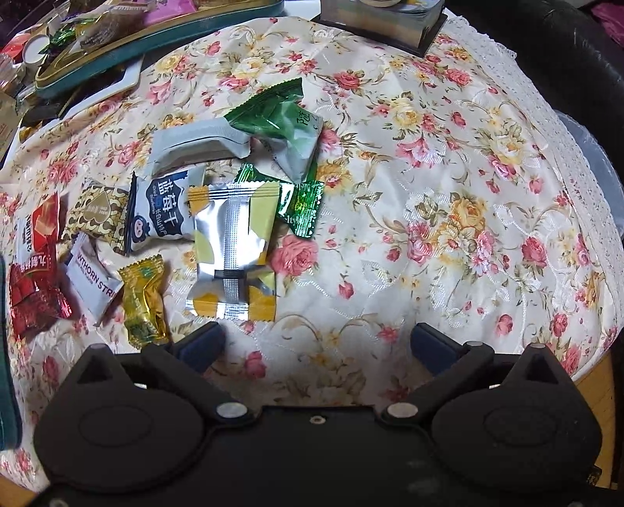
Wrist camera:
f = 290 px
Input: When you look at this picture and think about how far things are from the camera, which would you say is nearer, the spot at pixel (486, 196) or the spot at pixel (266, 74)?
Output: spot at pixel (486, 196)
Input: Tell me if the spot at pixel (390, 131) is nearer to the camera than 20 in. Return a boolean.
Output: true
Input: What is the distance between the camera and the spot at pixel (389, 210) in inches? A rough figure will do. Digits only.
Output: 7
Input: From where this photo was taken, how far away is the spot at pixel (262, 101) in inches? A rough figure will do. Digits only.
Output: 6
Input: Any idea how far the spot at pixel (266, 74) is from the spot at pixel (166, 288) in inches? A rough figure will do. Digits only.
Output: 7
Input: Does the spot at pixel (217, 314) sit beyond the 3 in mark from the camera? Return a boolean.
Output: true
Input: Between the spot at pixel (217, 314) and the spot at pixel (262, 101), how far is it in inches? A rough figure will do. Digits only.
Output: 5
